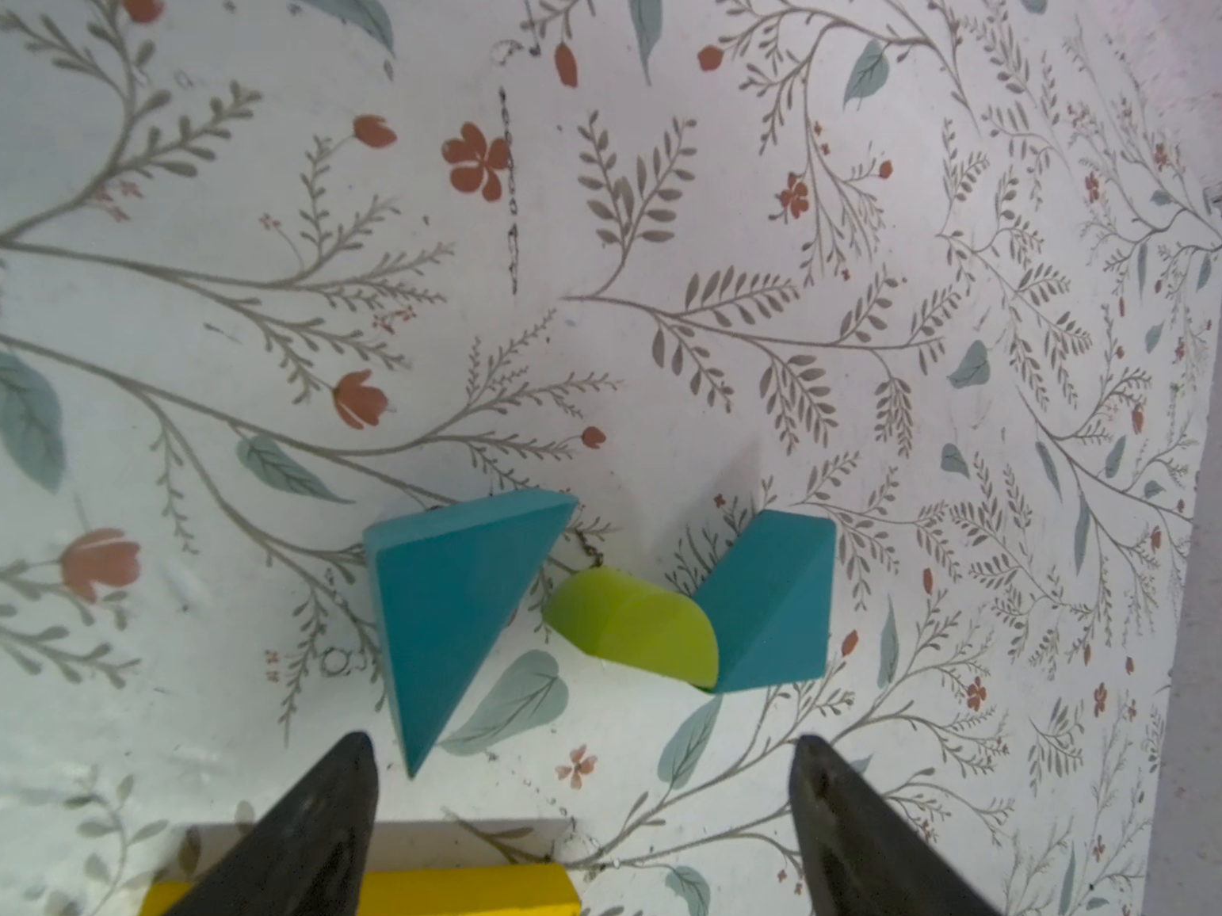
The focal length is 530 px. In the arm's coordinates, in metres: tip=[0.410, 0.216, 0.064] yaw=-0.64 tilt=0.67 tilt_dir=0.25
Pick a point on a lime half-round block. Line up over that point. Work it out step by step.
Lime half-round block: at (632, 627)
Going straight down, the gripper lands at: (509, 687)
Gap right in the image ≈ 0.017 m
Gap up in the image ≈ 0.019 m
Image right, in the arm's axes = (cos(yaw), sin(yaw)) = (cos(-0.64), sin(-0.64)) = (0.802, -0.597)
Image up, in the arm's axes = (-sin(yaw), cos(yaw)) = (0.597, 0.802)
Move = gap right × image right + gap up × image up = 0.017 × (0.802, -0.597) + 0.019 × (0.597, 0.802) = (0.025, 0.005) m
New position = tip + move = (0.410, 0.216) + (0.025, 0.005) = (0.435, 0.221) m
Length of the move = √(0.025² + 0.005²) = 0.025 m
Lined up already (within 0.02 m)? 0.025 ≥ 0.02, so no
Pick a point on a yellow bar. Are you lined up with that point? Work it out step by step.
Yellow bar: at (465, 905)
Going straight down, the gripper lands at: (509, 687)
Gap right in the image ≈ -0.013 m
Gap up in the image ≈ -0.040 m
Image right, in the arm's axes = (cos(yaw), sin(yaw)) = (cos(-0.64), sin(-0.64)) = (0.802, -0.597)
Image up, in the arm's axes = (-sin(yaw), cos(yaw)) = (0.597, 0.802)
Move = gap right × image right + gap up × image up = -0.013 × (0.802, -0.597) + (-0.040) × (0.597, 0.802) = (-0.034, -0.024) m
New position = tip + move = (0.410, 0.216) + (-0.034, -0.024) = (0.376, 0.192) m
Length of the move = √((-0.034)² + (-0.024)²) = 0.042 m
Lined up (within 0.02 m)? 0.042 ≥ 0.02, so no
